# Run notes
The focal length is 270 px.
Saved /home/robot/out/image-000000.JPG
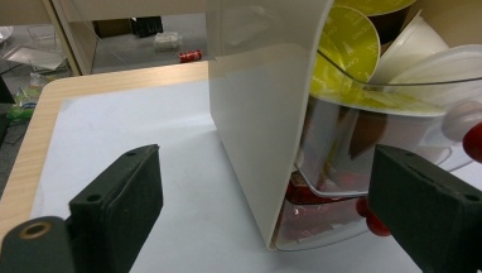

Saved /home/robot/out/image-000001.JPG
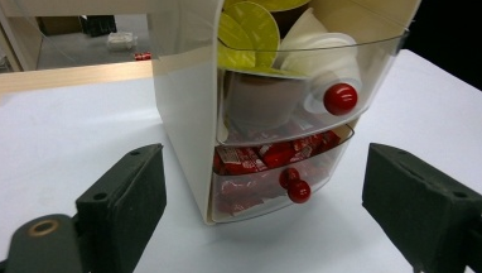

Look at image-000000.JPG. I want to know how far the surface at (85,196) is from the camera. Approx. 2.6 inches
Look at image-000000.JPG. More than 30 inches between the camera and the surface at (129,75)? Nope
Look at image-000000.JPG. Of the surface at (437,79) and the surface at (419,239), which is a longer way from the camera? The surface at (437,79)
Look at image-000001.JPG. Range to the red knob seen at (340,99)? Approx. 5.5 inches
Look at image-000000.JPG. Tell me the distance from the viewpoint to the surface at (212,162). Approx. 10.6 inches
